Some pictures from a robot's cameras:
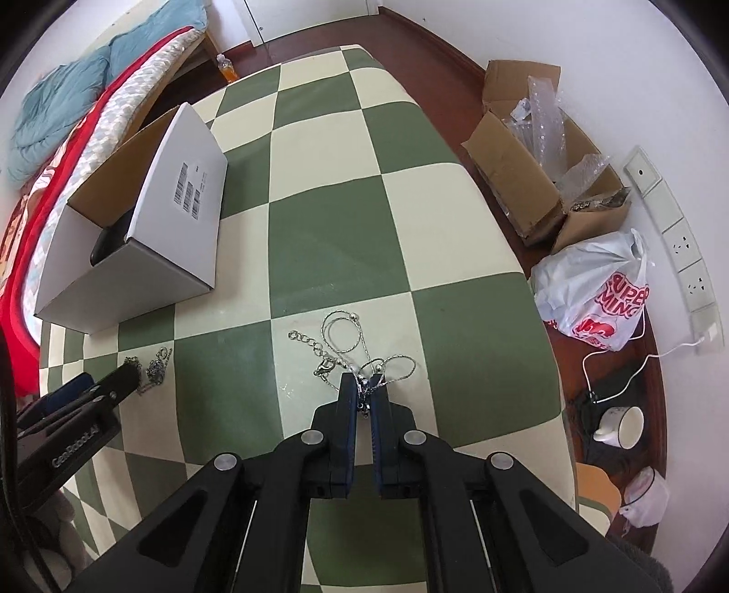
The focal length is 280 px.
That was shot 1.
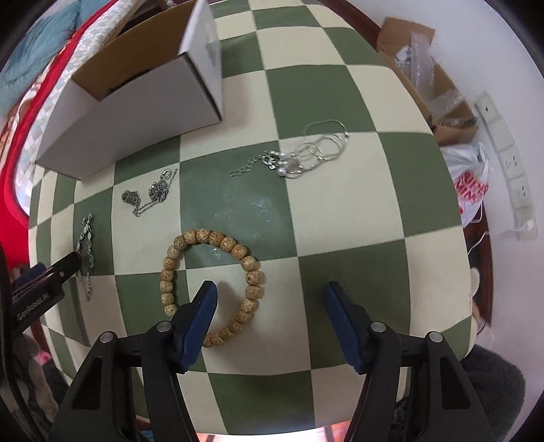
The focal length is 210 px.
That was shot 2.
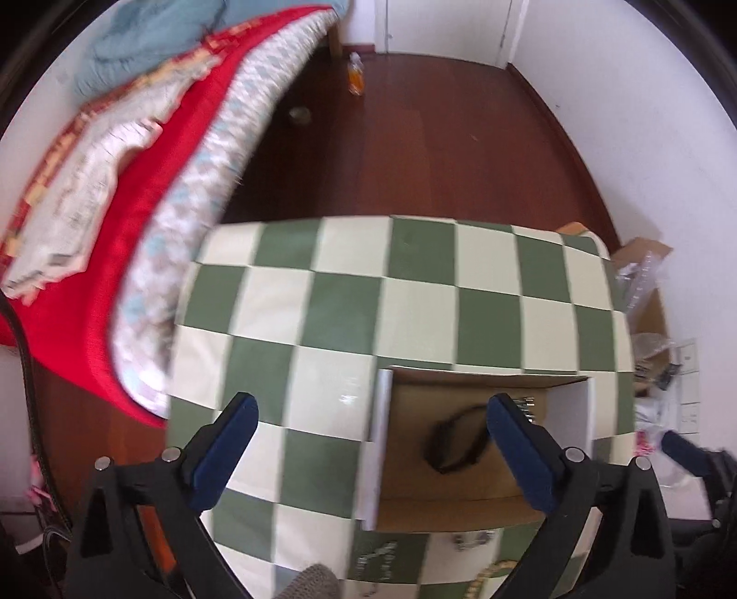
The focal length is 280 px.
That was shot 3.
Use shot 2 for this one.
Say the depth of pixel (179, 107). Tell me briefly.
From the lens, pixel (179, 107) is about 109 millimetres away.
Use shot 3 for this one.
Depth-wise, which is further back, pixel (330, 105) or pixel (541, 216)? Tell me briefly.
Measured from the camera, the farther of pixel (330, 105) and pixel (541, 216) is pixel (330, 105).
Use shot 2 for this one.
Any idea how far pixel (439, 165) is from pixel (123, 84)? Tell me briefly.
As the crow flies, pixel (439, 165) to pixel (123, 84) is 219 millimetres.
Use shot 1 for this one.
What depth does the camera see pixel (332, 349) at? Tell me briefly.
In camera coordinates, pixel (332, 349) has a depth of 132 millimetres.
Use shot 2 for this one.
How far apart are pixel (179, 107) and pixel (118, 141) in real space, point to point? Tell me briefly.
Straight-line distance, pixel (179, 107) to pixel (118, 141): 61 millimetres.
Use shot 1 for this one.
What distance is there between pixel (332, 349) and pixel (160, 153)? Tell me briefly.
The estimated distance from pixel (160, 153) to pixel (332, 349) is 139 millimetres.
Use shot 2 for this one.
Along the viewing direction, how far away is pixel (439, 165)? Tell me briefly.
Pixel (439, 165) sits 118 millimetres from the camera.
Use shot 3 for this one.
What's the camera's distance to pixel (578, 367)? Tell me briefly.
The distance from the camera to pixel (578, 367) is 241 millimetres.
